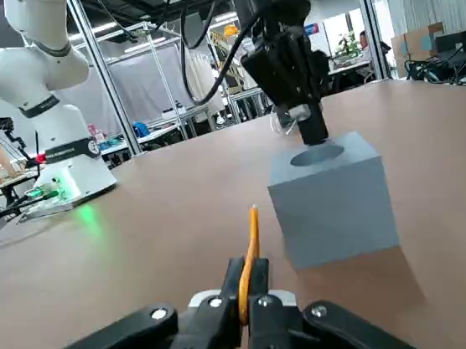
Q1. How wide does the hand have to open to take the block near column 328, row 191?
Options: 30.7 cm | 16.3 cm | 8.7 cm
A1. 8.7 cm

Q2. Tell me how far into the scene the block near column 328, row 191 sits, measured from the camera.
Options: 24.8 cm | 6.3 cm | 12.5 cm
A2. 24.8 cm

